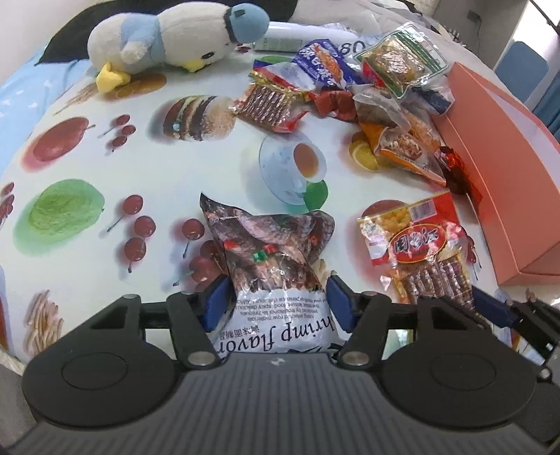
<question>Looking at this photo, what's the depth of point (327,63) in inches? Digits only.</question>
<answer>13.0</answer>
<question>How far from the camera would you say the shrimp-flavour bag at (270,252) is in inches? Digits only.</question>
<answer>5.7</answer>
<question>Say how far point (466,38) is from the shrimp-flavour bag at (270,252). Report lengths in inches. Digits only.</question>
<answer>92.4</answer>
<question>Which is at less depth: point (384,161) or point (155,164)?</question>
<answer>point (155,164)</answer>
<question>what is distance of point (193,407) to the camera
Report lengths in inches. Digits only.</question>
<answer>1.7</answer>
<question>Where along the depth axis is point (231,100), counting from the camera in inches? Digits only.</question>
<answer>12.0</answer>
<question>If I'm looking through this camera, how far away is point (491,286) in inches? Digits only.</question>
<answer>8.3</answer>
